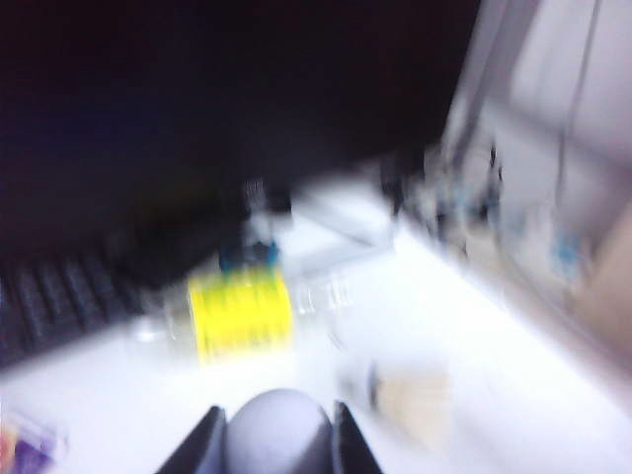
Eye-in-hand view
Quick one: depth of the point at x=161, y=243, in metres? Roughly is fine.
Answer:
The depth is 0.47 m.
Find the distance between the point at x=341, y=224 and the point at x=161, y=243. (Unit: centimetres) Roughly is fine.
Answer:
That's roughly 23 cm.
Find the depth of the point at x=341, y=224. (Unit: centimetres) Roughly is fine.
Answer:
Close to 59 cm.
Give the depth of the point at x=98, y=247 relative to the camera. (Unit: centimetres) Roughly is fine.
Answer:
Depth: 47 cm.
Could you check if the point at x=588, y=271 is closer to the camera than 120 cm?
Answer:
Yes.
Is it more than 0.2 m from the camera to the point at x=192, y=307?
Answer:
Yes.
